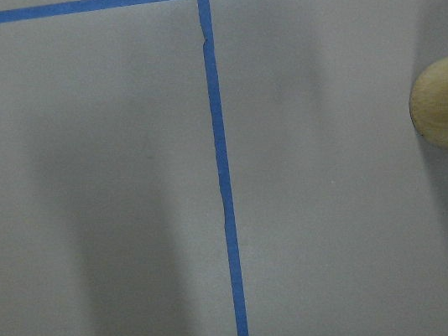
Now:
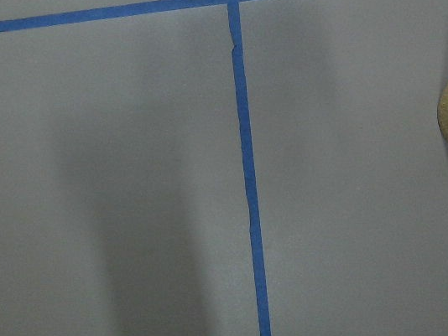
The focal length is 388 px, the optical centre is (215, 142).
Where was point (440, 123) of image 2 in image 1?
[411, 115]
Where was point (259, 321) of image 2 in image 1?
[236, 318]
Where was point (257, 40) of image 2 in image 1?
[228, 34]
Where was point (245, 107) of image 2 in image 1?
[217, 102]
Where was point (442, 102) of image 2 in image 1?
[413, 94]
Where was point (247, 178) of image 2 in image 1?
[221, 175]
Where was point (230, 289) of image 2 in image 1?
[206, 287]
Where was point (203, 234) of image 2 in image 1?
[177, 232]
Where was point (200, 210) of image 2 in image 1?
[173, 208]
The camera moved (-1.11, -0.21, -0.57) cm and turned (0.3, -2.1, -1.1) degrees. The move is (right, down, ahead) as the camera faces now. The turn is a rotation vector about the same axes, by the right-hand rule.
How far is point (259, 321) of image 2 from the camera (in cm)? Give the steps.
In image 1: (236, 318)
Lens distortion: small
With the camera's turn undone = (236, 318) rotated by (-0.3, 2.1, 1.1) degrees = (247, 321)
Disparity in x = 247 - 259 = -12 px
Pixels from centre = 247 - 215 = 32 px
Depth = (focal length * move right - pixels from centre * move ahead) / disparity = (388 * (-1.11) - 32 * (-0.57)) / (-12) = (-430.68 - (-18.24)) / (-12) = -412.44 / (-12) = 34.4 cm
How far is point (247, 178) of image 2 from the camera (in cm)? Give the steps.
In image 1: (221, 175)
Lens distortion: small
With the camera's turn undone = (221, 175) rotated by (-0.3, 2.1, 1.1) degrees = (235, 177)
Disparity in x = 235 - 247 = -12 px
Pixels from centre = 235 - 215 = 20 px
Depth = (focal length * move right - pixels from centre * move ahead) / disparity = (388 * (-1.11) - 20 * (-0.57)) / (-12) = (-430.68 - (-11.4)) / (-12) = -419.28 / (-12) = 34.9 cm
